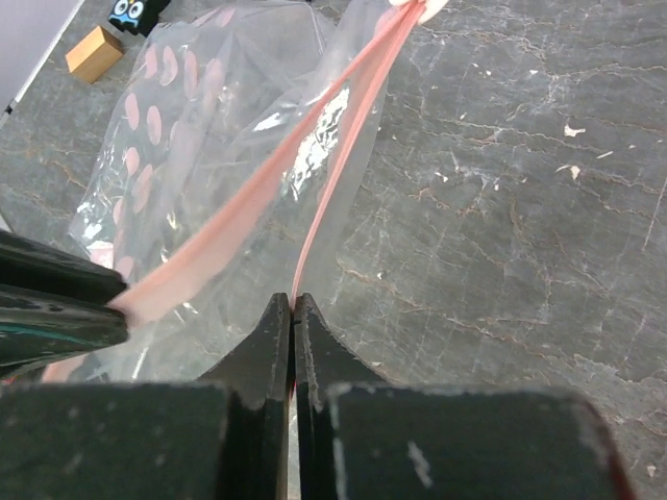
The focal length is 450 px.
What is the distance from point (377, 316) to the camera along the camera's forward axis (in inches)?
11.60

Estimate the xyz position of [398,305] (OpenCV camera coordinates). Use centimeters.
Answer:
(4.1, 3.6, 29.1)

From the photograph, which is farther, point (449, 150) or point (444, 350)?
point (449, 150)

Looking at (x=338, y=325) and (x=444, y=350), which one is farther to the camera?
(x=338, y=325)

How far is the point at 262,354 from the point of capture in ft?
0.302

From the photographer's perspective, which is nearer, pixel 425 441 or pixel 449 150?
pixel 425 441

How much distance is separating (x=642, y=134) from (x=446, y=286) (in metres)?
0.135

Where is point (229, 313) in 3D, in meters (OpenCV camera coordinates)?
(-0.079, 0.048, 0.337)

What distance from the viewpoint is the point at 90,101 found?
440 millimetres

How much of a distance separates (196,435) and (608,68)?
321mm

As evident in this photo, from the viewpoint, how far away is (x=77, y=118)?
44.3 centimetres

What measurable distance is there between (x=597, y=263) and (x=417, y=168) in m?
0.118

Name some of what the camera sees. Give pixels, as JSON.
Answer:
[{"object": "zipper", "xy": [275, 175]}]

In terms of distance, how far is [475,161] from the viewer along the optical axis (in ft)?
0.958

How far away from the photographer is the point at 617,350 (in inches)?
9.71

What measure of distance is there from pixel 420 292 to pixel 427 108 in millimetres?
124

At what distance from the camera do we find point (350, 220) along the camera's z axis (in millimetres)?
314

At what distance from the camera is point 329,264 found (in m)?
0.314
